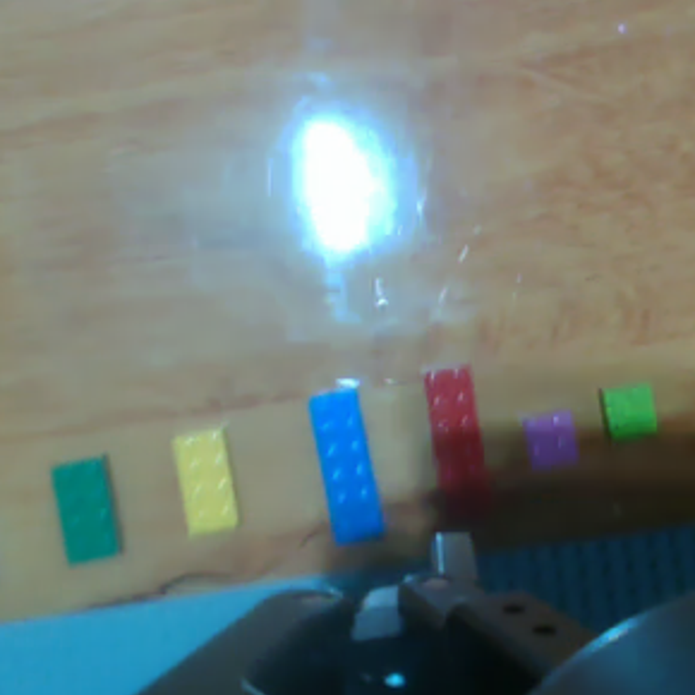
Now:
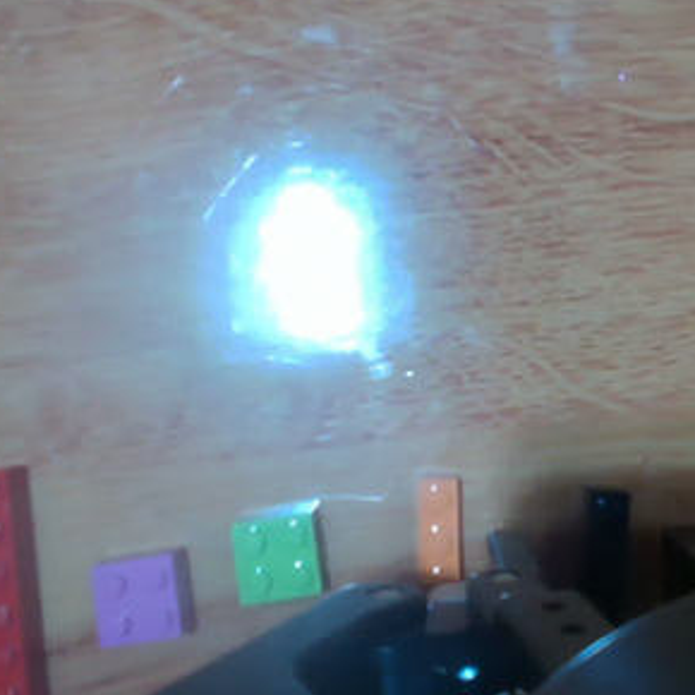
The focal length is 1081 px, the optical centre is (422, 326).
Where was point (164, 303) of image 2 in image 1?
[545, 260]
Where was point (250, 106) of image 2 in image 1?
[591, 135]
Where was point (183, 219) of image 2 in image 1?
[554, 207]
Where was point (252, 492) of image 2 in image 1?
[605, 372]
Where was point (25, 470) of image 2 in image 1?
[469, 367]
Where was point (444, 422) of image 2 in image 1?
out of view
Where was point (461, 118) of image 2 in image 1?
out of view
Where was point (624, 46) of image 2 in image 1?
out of view
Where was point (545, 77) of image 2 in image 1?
out of view
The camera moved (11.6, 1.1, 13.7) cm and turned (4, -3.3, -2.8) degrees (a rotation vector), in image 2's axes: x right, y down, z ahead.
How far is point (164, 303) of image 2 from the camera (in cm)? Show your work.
Match in image 1: (545, 260)
Lens distortion: small
Corrected for the turn = (545, 260) rotated by (-4, 3.3, 2.8) degrees = (610, 343)
Shift in x = 610 − 164 = 446 px
Pixels from centre = 610 − 422 = 188 px
Depth = (focal length × move right − pixels from centre × move ahead) ÷ shift = (1081 × 11.6 − 188 × 13.7) ÷ 446 = (12539.6 − 2575.6) ÷ 446 = 9964 ÷ 446 = 22.3 cm
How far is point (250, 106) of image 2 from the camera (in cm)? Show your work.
Match in image 1: (591, 135)
Lens distortion: small
Corrected for the turn = (591, 135) rotated by (-4, 3.3, 2.8) degrees = (661, 220)
Shift in x = 661 − 250 = 411 px
Pixels from centre = 661 − 422 = 239 px
Depth = (focal length × move right − pixels from centre × move ahead) ÷ shift = (1081 × 11.6 − 239 × 13.7) ÷ 411 = (12539.6 − 3274.3) ÷ 411 = 9265.3 ÷ 411 = 22.5 cm
